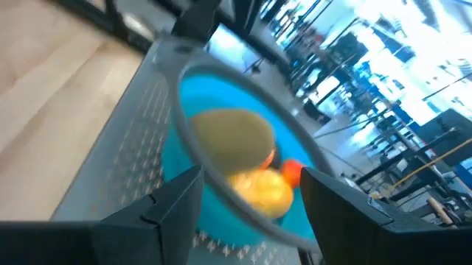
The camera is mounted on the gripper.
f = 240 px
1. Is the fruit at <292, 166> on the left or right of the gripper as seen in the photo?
Right
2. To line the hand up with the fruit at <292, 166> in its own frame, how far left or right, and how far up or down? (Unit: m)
Right by 0.053 m, then down by 0.070 m
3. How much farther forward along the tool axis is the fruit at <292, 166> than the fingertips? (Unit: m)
Around 0.136 m
